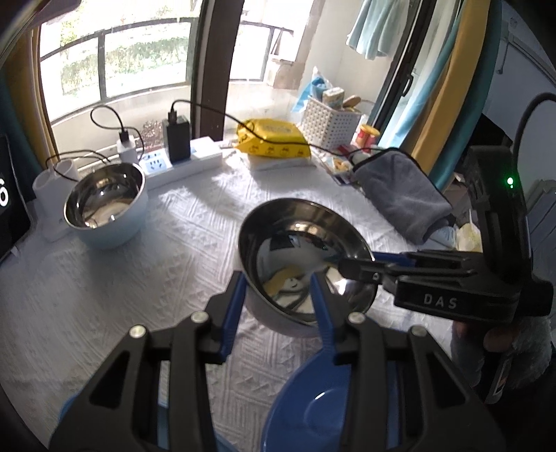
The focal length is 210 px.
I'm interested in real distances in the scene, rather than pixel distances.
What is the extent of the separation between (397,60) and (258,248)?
1028 mm

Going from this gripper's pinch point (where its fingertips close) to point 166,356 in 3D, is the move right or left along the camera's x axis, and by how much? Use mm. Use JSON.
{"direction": "left", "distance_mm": 43}

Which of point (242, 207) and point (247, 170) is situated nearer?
point (242, 207)

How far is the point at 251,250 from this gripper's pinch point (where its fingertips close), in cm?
5.4

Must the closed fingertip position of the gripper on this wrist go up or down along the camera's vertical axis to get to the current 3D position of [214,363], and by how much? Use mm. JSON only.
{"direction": "down", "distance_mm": 17}

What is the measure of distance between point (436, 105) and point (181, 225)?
1.061 m

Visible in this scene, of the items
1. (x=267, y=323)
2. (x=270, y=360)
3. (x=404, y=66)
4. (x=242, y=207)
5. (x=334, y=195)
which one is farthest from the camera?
(x=404, y=66)

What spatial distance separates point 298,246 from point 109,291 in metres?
0.224

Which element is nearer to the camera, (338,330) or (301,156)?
(338,330)

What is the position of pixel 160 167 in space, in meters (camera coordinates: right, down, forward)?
(-0.185, -0.090, 0.294)

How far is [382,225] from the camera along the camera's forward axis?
1.125 ft

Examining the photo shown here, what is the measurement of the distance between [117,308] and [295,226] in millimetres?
217

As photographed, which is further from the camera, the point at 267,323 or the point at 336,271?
the point at 336,271

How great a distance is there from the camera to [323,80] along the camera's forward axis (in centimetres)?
37.1

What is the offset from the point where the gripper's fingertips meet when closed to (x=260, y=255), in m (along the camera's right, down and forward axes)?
(-0.014, -0.007, 0.058)

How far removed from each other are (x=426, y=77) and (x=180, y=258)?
1.318 meters

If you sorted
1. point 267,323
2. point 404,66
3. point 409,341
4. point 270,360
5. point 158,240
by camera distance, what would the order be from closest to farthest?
point 409,341, point 267,323, point 270,360, point 158,240, point 404,66

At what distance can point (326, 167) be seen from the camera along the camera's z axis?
1.350 feet

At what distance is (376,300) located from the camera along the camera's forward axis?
247 mm

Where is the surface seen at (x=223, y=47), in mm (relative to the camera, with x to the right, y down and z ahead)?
(-109, -365, 316)

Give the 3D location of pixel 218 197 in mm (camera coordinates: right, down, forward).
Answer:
(-89, -41, 312)

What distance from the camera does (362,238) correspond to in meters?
0.189

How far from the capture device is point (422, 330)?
0.205ft

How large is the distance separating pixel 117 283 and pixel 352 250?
0.860 feet

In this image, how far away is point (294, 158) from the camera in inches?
15.15

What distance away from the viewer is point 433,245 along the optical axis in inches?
13.25

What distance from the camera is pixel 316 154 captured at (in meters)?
0.436
